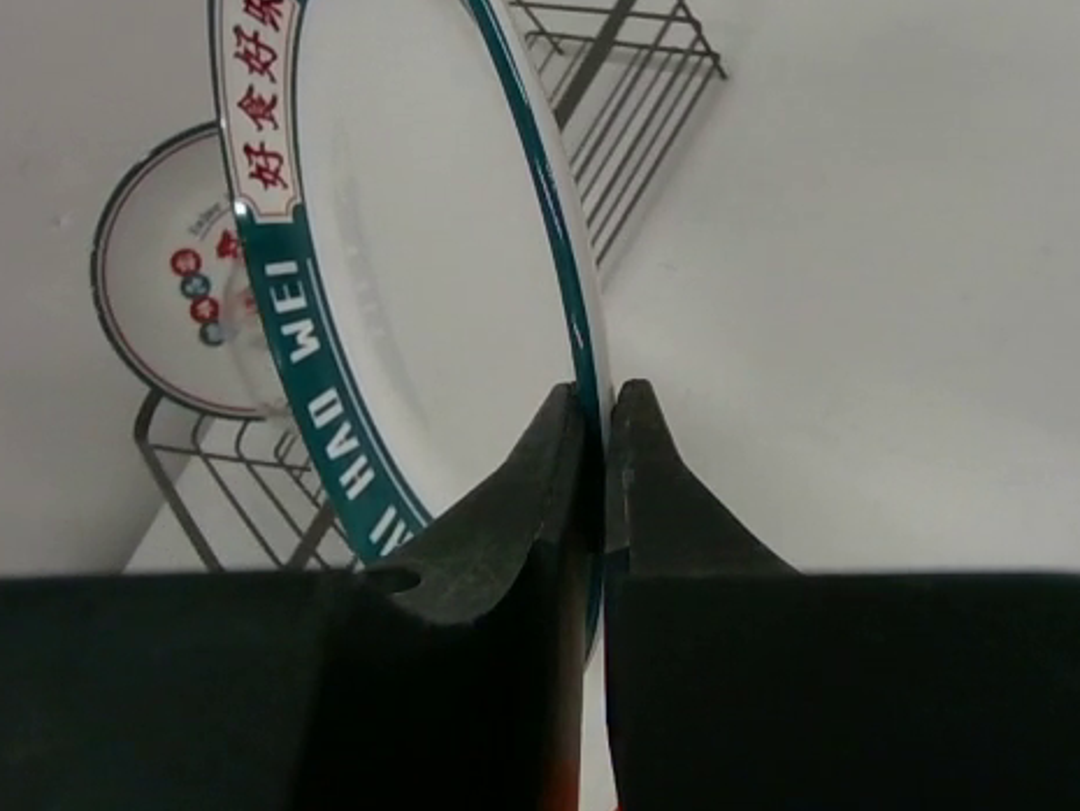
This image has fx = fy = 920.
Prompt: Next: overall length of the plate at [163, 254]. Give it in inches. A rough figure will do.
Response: ~6 in.

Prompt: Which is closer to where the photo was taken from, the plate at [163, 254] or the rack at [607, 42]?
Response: The rack.

